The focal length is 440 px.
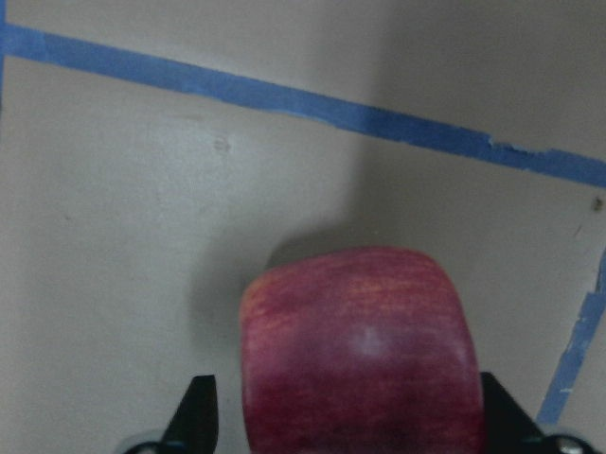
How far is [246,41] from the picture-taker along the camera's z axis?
0.148 m

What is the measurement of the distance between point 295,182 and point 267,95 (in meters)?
0.032

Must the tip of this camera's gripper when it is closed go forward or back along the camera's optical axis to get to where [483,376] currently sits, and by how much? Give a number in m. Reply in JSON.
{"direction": "back", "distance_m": 0.020}

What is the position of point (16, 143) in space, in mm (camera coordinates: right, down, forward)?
(-101, -30, 153)

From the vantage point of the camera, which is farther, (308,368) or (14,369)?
(14,369)

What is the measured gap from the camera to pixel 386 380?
11.1 centimetres

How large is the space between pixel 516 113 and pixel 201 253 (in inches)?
4.97

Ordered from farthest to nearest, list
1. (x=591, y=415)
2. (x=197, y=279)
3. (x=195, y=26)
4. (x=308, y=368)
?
(x=591, y=415), (x=197, y=279), (x=195, y=26), (x=308, y=368)

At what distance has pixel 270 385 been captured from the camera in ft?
0.369

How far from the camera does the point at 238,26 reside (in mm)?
147

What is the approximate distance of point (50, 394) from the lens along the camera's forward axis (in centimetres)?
17.9

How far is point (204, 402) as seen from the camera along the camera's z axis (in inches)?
5.18

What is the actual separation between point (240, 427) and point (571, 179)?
0.165 m

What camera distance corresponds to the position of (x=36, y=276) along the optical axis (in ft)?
0.544

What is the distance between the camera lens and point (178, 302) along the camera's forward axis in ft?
0.560

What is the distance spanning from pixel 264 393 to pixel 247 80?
0.101 metres

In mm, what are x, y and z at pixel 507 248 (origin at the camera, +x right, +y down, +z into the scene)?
(78, 8, 170)

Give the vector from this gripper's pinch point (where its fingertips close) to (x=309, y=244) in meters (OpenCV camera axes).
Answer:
(-0.011, -0.051, 0.007)

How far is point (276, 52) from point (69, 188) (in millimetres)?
88

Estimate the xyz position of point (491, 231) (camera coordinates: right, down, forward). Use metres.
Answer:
(0.071, 0.001, 0.168)

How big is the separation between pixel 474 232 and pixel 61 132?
15.5cm

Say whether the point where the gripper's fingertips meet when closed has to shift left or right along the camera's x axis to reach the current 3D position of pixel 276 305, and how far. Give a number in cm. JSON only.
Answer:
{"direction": "left", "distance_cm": 2.1}

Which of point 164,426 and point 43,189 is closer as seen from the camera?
point 43,189

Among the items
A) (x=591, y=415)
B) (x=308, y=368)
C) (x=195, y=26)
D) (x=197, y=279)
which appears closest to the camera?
(x=308, y=368)

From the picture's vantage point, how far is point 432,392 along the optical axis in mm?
111

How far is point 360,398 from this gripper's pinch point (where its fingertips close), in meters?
0.052

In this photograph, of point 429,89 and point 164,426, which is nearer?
point 429,89
